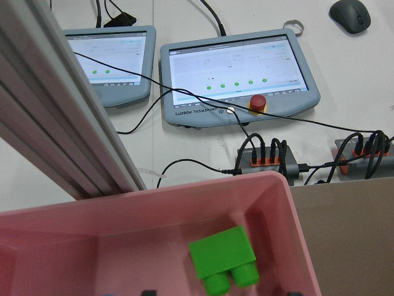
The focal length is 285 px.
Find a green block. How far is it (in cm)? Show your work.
Location: (224, 262)
Opposite edges: (195, 272), (253, 252)
Span in pixels = √((253 − 195)² + (272 − 252)²) = 61 px
Actual span ≈ 6.4 cm
Distance = focal length × actual span ÷ span in pixels = 285 × 6.4 ÷ 61 = 29.9 cm
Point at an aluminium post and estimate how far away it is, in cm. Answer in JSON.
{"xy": [62, 117], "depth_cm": 17.5}
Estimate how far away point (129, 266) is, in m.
0.333
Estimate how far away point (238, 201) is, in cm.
31.8
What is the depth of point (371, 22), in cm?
68.6
